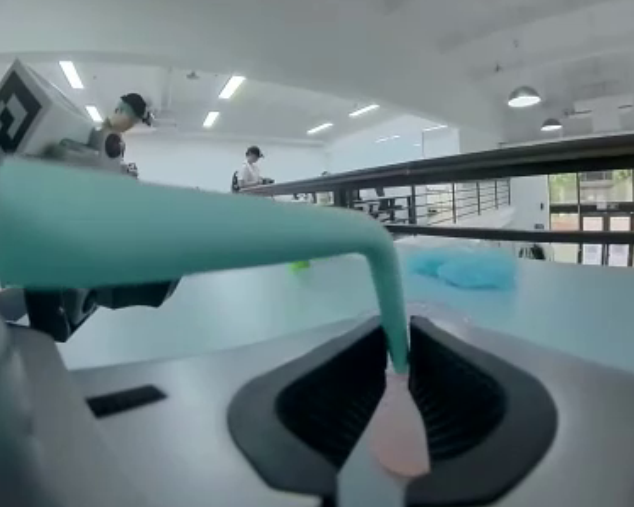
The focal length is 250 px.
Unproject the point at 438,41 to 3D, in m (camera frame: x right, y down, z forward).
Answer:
(2.089, -3.973, 3.349)

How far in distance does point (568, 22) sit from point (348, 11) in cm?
387.0

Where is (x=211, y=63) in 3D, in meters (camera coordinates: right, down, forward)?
(-1.190, -1.785, 2.151)

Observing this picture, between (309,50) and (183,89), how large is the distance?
13.594ft

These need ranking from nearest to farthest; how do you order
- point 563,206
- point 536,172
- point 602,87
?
point 536,172
point 602,87
point 563,206

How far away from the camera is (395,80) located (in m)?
3.293

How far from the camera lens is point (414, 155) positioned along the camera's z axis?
17.742 ft

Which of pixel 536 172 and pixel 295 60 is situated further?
pixel 295 60

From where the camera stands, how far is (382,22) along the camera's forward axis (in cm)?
284.5

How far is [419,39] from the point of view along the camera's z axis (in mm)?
3250

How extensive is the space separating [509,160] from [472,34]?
4828 mm

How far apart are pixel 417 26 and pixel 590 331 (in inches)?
199.65

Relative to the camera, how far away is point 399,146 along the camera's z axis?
5670 millimetres

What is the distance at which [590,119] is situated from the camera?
3.243 metres

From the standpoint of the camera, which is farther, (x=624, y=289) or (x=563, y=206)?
(x=563, y=206)

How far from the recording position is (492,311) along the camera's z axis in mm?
317

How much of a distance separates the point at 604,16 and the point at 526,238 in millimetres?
5238

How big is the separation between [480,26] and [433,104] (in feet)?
5.726

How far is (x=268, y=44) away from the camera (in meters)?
2.329

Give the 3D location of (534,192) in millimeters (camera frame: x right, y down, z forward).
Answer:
(6796, -1639, 5984)

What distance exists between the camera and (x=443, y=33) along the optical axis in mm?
3084

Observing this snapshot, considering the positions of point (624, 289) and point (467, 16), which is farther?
point (467, 16)

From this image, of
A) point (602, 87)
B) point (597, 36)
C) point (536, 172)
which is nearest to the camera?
point (536, 172)
